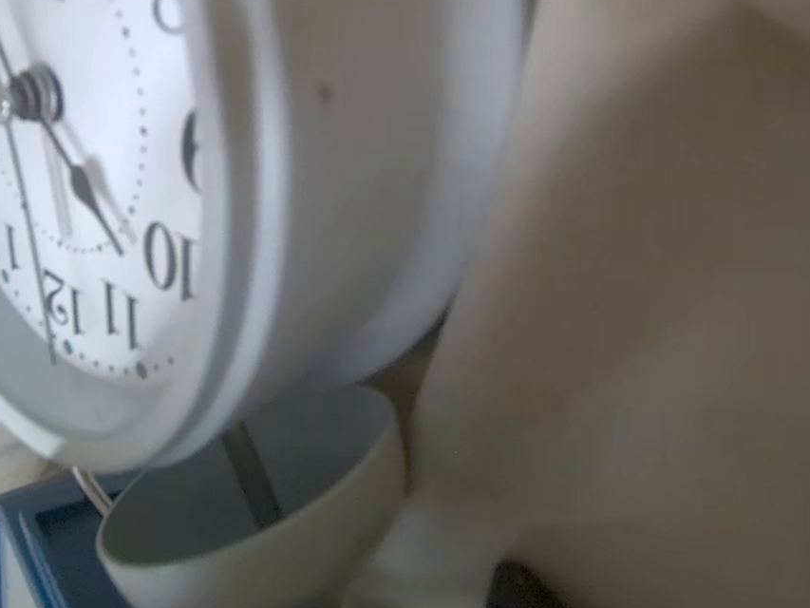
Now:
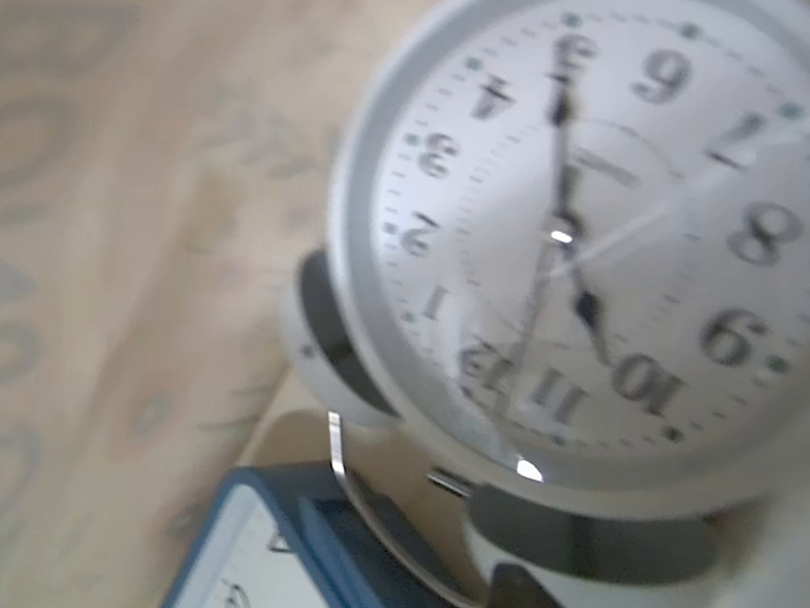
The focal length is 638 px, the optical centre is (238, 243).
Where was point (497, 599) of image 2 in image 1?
on the gripper
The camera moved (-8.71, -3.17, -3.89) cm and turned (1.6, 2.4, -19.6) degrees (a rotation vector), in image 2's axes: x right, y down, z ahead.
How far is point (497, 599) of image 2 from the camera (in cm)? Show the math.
Same point in image 1: it moves with the camera, so can't triangulate
Depth by eye ≈ 9.1 cm
